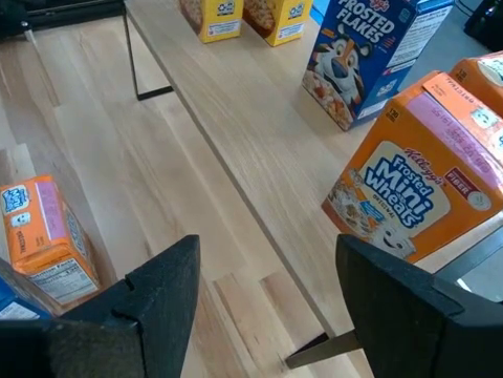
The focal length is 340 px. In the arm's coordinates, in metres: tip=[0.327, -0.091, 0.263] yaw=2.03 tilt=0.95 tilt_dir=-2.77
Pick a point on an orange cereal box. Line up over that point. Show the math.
Orange cereal box: pixel (500, 77)
Spot straight below the gripper: (220, 359)
Gap right in the picture ≈ 0.131 m
Gap up in the picture ≈ 0.106 m
Picture right, in the arm's axes = (cos(yaw), sin(yaw)) = (cos(2.03), sin(2.03)) = (-0.443, 0.896)
Picture up, in the arm's axes = (-sin(yaw), cos(yaw)) = (-0.896, -0.443)
Move = gap right × picture right + gap up × picture up = 0.131 × (-0.443, 0.896) + 0.106 × (-0.896, -0.443) = (-0.153, 0.070) m
Goal = tip + move = (0.327, -0.091) + (-0.153, 0.070) = (0.174, -0.021) m
Distance to move = √((-0.153)² + 0.070²) = 0.168 m
Lined up already (within 0.02 m)? 0.168 ≥ 0.02, so no
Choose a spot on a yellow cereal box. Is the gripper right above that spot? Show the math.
Yellow cereal box: pixel (214, 16)
Spot straight below the gripper: (220, 359)
Gap right in the picture ≈ -0.027 m
Gap up in the picture ≈ 0.283 m
Picture right, in the arm's axes = (cos(yaw), sin(yaw)) = (cos(2.03), sin(2.03)) = (-0.443, 0.896)
Picture up, in the arm's axes = (-sin(yaw), cos(yaw)) = (-0.896, -0.443)
Move = gap right × picture right + gap up × picture up = -0.027 × (-0.443, 0.896) + 0.283 × (-0.896, -0.443) = (-0.242, -0.150) m
Goal = tip + move = (0.327, -0.091) + (-0.242, -0.150) = (0.085, -0.241) m
Distance to move = √((-0.242)² + (-0.150)²) = 0.285 m
Lined up (within 0.02 m)? 0.285 ≥ 0.02, so no
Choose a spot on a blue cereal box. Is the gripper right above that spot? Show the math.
Blue cereal box: pixel (376, 32)
Spot straight below the gripper: (220, 359)
Gap right in the picture ≈ 0.092 m
Gap up in the picture ≈ 0.186 m
Picture right, in the arm's axes = (cos(yaw), sin(yaw)) = (cos(2.03), sin(2.03)) = (-0.443, 0.896)
Picture up, in the arm's axes = (-sin(yaw), cos(yaw)) = (-0.896, -0.443)
Move = gap right × picture right + gap up × picture up = 0.092 × (-0.443, 0.896) + 0.186 × (-0.896, -0.443) = (-0.207, 0.000) m
Goal = tip + move = (0.327, -0.091) + (-0.207, 0.000) = (0.120, -0.091) m
Distance to move = √((-0.207)² + 0.000²) = 0.207 m
Lined up (within 0.02 m)? 0.207 ≥ 0.02, so no
